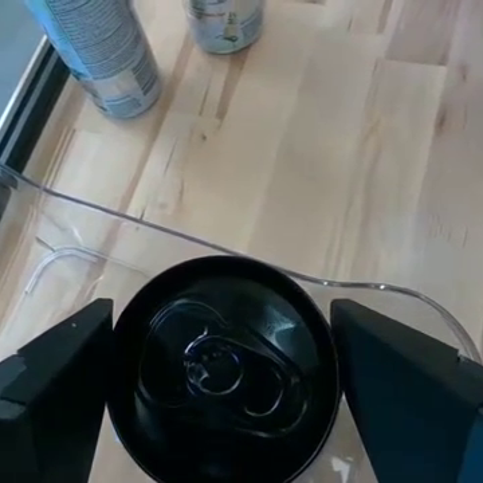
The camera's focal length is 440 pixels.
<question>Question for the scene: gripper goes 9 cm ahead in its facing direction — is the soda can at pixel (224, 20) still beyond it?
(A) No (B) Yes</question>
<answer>B</answer>
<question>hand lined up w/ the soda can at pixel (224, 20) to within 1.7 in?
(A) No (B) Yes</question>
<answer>A</answer>
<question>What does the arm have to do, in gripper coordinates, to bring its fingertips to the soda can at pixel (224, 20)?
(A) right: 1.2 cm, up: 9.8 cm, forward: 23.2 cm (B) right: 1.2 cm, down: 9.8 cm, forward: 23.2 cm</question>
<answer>A</answer>
